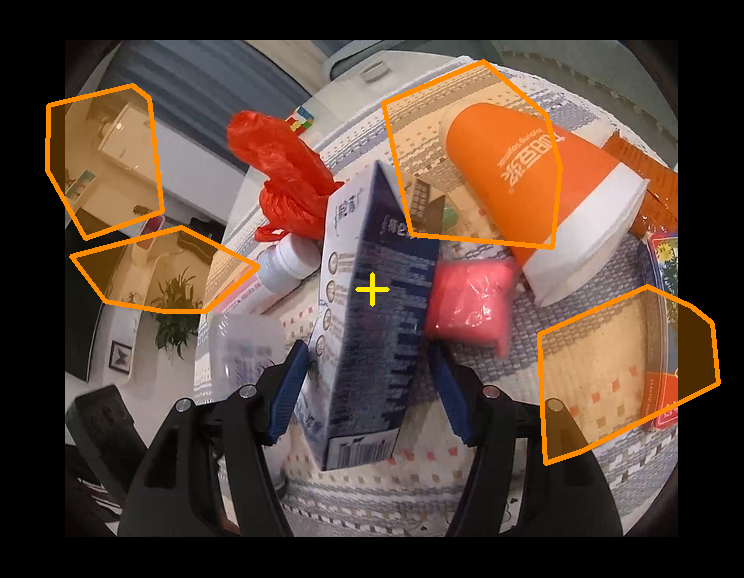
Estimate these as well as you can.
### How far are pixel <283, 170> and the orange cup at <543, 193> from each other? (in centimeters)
13.8cm

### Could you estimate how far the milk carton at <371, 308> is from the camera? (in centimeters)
9.0cm

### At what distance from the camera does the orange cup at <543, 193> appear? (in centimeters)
7.1cm

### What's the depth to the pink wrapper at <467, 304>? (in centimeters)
9.7cm

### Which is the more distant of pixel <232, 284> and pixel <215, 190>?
Pixel <215, 190>

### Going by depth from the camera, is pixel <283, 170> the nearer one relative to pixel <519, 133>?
No

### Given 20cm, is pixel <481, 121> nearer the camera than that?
Yes

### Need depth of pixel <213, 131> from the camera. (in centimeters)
140.3cm

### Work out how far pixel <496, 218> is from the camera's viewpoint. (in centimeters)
10.0cm

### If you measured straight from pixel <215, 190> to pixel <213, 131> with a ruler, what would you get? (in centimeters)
62.2cm

